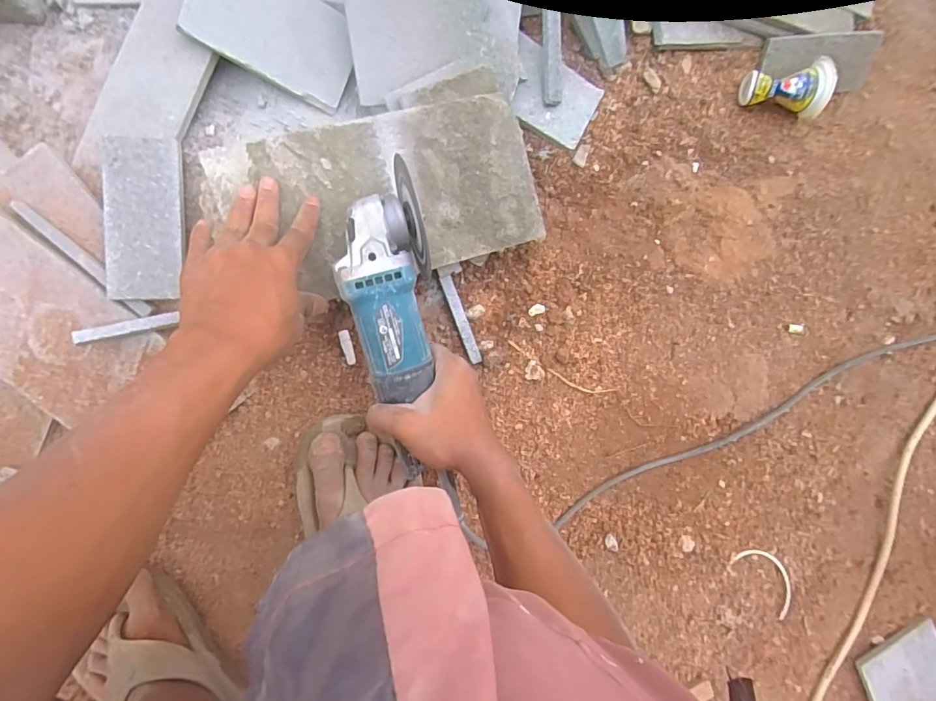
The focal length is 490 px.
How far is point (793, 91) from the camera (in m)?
0.59
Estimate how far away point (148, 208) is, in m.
0.46
